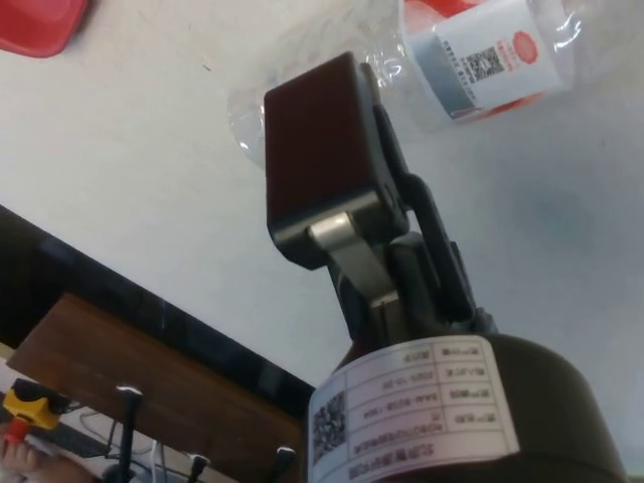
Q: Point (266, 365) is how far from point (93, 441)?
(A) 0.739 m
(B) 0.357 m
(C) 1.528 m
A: A
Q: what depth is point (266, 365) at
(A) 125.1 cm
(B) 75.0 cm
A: B
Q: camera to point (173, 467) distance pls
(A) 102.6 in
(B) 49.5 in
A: B
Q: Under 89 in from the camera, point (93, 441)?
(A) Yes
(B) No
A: A
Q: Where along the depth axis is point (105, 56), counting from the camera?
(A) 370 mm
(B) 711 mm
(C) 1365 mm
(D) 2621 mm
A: A
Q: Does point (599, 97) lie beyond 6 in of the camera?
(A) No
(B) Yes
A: B
